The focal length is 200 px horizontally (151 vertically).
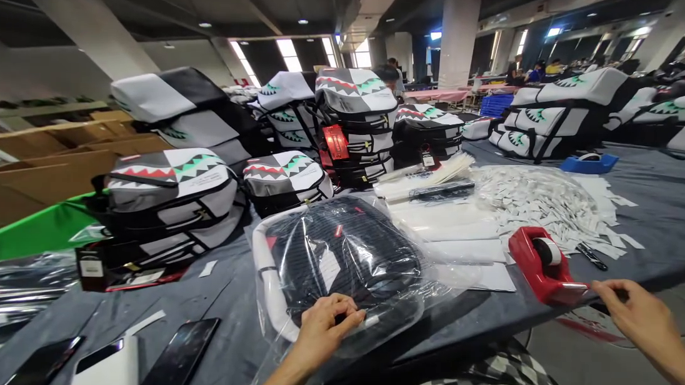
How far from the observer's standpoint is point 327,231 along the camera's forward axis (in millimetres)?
536

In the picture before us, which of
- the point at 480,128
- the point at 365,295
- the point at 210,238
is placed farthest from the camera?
the point at 480,128

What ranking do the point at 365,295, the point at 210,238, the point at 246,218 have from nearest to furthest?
the point at 365,295
the point at 210,238
the point at 246,218

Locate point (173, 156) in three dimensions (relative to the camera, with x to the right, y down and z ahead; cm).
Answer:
(-63.4, -18.5, 98.7)

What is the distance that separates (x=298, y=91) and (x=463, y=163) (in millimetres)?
944

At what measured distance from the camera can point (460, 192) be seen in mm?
701

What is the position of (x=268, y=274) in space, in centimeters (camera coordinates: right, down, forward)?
(-15.4, 24.0, 48.2)

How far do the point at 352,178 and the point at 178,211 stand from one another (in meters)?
0.577

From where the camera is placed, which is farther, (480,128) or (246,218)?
(480,128)

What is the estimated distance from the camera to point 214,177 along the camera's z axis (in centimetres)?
85.5

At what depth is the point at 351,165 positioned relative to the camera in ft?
3.028

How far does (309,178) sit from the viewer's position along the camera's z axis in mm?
898

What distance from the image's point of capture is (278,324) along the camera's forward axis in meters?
0.385

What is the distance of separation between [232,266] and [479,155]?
1.331 meters

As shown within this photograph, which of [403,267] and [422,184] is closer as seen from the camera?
[403,267]

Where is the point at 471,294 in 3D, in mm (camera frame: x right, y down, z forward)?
(285, 306, 373)

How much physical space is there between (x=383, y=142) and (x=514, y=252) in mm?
754

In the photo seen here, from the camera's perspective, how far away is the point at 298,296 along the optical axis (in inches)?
16.77

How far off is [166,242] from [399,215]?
2.246 feet

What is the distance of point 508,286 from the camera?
362 mm

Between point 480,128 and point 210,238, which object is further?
point 480,128

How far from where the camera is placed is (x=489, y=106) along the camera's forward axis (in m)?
4.511

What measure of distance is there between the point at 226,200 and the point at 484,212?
91.6 centimetres
